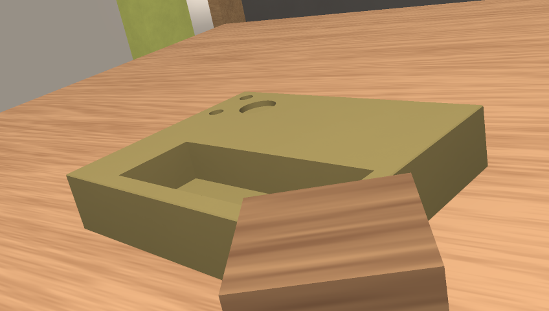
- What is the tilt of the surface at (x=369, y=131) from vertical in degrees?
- about 90 degrees
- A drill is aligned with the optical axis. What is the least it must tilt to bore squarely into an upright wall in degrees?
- about 21 degrees
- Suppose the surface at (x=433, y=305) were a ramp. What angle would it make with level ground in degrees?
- about 90 degrees
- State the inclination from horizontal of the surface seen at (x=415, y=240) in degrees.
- about 0 degrees
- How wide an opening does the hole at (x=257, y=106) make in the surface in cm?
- about 2.0 cm
